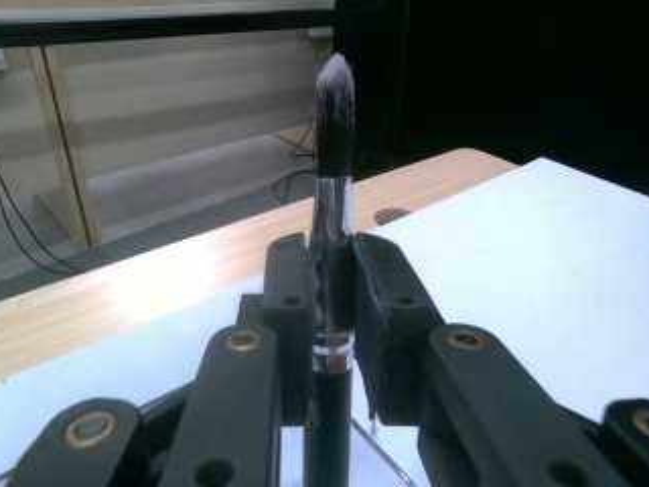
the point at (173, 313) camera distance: 279 mm.
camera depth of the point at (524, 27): 1047 mm.
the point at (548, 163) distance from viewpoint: 560 mm.
